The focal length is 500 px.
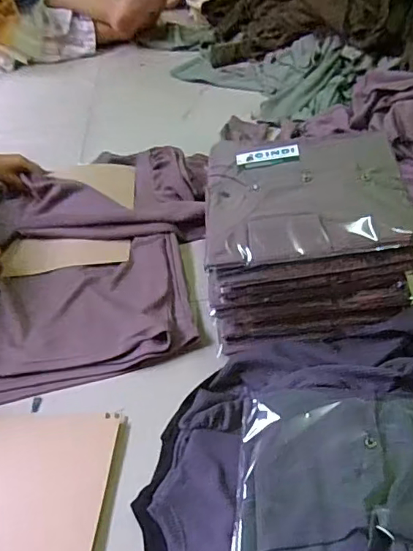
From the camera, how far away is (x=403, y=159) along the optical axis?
969 millimetres

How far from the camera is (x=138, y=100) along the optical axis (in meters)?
1.364

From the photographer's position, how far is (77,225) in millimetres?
985

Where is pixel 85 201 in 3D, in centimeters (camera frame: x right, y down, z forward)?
(-21.4, -12.4, 102.3)

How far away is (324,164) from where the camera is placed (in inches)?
28.74

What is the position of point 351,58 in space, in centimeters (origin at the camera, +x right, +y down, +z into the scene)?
(34.1, -48.0, 122.7)

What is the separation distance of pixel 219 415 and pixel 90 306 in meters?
0.312

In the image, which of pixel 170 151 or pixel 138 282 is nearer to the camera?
pixel 138 282

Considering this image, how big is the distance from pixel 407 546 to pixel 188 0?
1560 mm

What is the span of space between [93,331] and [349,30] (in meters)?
0.939

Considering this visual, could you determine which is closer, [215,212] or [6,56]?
[215,212]

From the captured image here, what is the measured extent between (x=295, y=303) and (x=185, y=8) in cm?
119.0

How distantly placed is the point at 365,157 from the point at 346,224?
145 millimetres

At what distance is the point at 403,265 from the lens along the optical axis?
66.0 centimetres

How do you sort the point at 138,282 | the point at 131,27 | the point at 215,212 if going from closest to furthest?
the point at 215,212 → the point at 138,282 → the point at 131,27

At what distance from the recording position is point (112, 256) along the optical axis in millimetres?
926

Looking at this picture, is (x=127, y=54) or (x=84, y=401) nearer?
(x=84, y=401)

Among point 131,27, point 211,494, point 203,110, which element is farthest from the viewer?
point 131,27

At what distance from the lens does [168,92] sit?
4.468 feet

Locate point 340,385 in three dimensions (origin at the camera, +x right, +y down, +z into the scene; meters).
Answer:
(0.178, 0.146, 0.636)

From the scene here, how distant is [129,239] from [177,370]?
0.309 m

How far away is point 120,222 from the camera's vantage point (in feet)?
3.199

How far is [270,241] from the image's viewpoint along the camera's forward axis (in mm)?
650
